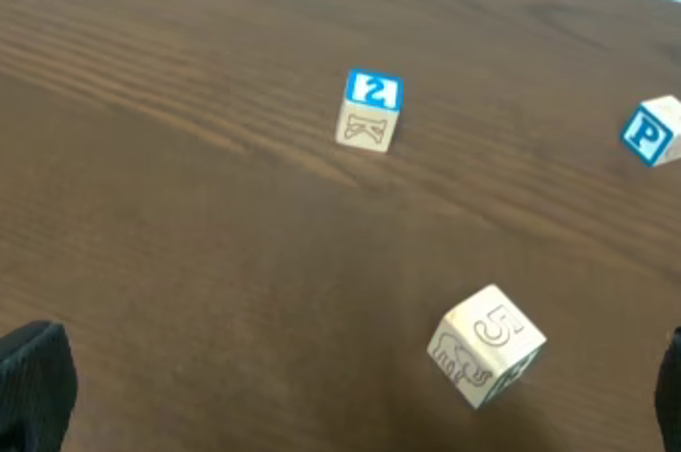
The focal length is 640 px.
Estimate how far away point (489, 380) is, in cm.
23.5
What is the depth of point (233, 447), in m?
0.22
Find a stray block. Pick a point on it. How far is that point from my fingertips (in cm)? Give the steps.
Where the fingertips would meet: at (355, 358), depth ≈ 9.5 cm
Stray block: at (376, 91), depth ≈ 33.5 cm
Ahead = object depth − fingertip depth = 33.5 − 9.5 = 24.0 cm
Right of the fingertips ≈ 0.9 cm
Down from the fingertips ≈ -5.5 cm
Distance = √(ahead² + right² + down²) = √(24.0² + 0.9² + (-5.5)²) = 24.6 cm
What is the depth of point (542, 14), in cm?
50.6
